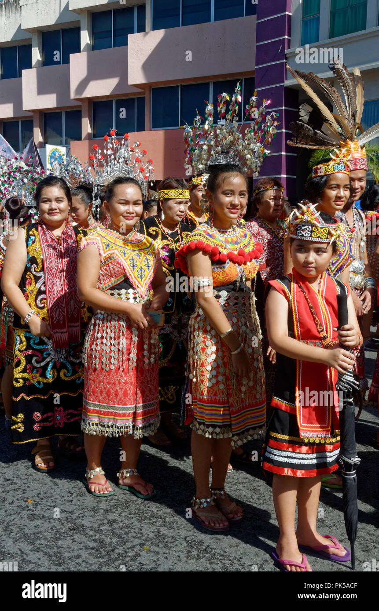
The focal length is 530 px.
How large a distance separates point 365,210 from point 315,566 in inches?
144

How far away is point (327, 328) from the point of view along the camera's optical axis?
254 centimetres

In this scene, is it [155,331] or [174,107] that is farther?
[174,107]

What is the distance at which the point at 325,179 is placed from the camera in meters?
3.58

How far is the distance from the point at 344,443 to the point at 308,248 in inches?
36.3

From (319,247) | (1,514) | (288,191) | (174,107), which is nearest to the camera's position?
(319,247)

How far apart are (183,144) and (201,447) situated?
1480 cm

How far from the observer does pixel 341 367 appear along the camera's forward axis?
2.29 metres

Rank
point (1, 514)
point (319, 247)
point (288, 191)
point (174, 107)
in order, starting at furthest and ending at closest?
1. point (174, 107)
2. point (288, 191)
3. point (1, 514)
4. point (319, 247)

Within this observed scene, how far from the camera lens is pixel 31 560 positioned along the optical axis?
2648 mm

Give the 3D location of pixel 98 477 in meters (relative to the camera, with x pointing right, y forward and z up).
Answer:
(-0.59, 3.47, -1.12)

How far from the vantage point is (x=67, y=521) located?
3.07 metres

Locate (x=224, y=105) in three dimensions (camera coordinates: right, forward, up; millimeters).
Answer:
(934, 14320, 5387)

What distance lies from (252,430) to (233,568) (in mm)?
734

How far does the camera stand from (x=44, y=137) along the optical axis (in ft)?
68.7

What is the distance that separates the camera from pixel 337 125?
13.7 feet

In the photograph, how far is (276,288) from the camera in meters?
2.54

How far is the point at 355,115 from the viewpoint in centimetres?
417

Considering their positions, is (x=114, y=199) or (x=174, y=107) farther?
(x=174, y=107)

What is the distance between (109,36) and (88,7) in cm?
113

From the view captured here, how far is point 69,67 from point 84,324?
18.9 metres

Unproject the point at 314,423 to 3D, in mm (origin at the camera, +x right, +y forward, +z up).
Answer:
(588, 2514, -559)

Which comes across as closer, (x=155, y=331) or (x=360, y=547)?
(x=360, y=547)
